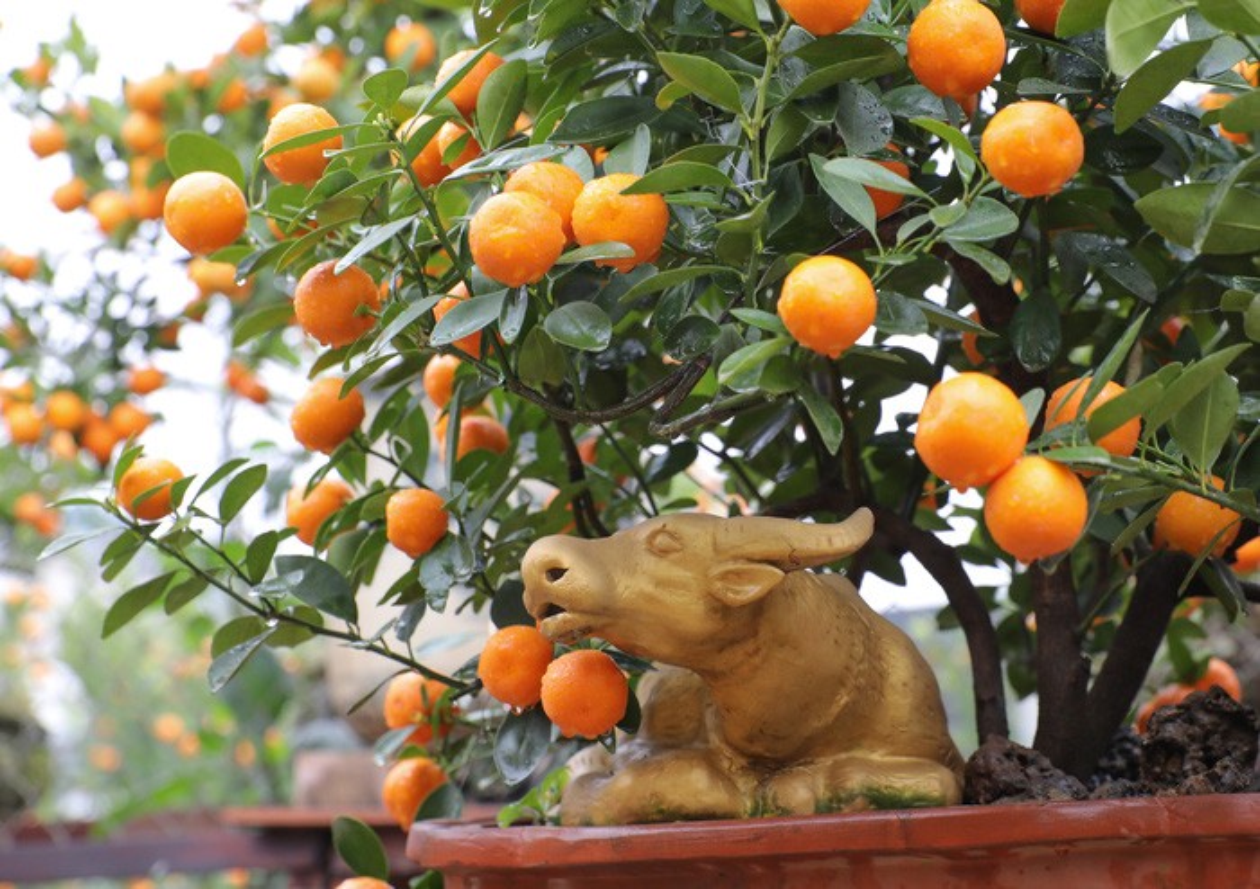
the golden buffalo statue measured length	7.6 in
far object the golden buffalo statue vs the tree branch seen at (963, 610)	the tree branch
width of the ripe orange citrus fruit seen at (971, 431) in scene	1.5 in
